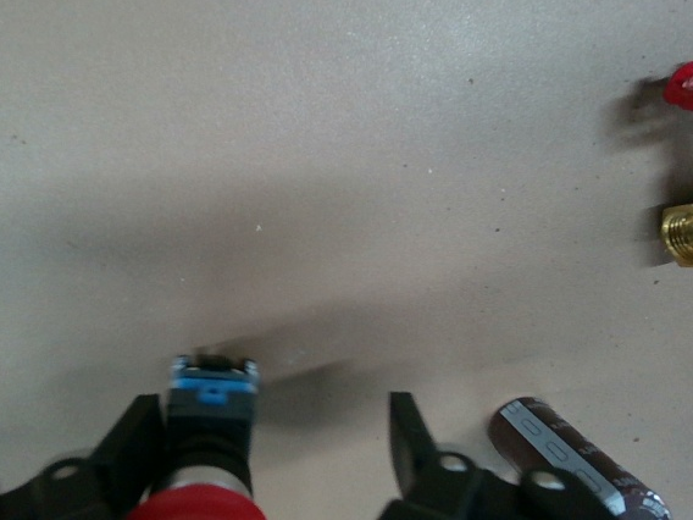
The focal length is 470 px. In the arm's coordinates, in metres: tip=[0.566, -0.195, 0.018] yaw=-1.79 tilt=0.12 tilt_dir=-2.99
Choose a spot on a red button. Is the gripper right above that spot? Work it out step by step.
Red button: at (203, 473)
Going straight down, the gripper lands at: (277, 374)
Offset right in the picture ≈ -0.019 m
Offset up in the picture ≈ 0.003 m
Picture right, in the arm's axes = (cos(yaw), sin(yaw)) = (cos(-1.79), sin(-1.79)) = (-0.217, -0.976)
Picture up, in the arm's axes = (-sin(yaw), cos(yaw)) = (0.976, -0.217)
Move = offset right × picture right + offset up × picture up = -0.019 × (-0.217, -0.976) + 0.003 × (0.976, -0.217) = (0.007, 0.018) m
Goal = tip + move = (0.566, -0.195) + (0.007, 0.018) = (0.573, -0.177) m
Distance to move = √(0.007² + 0.018²) = 0.019 m
Lined up (within 0.02 m)? 0.019 < 0.02, so yes
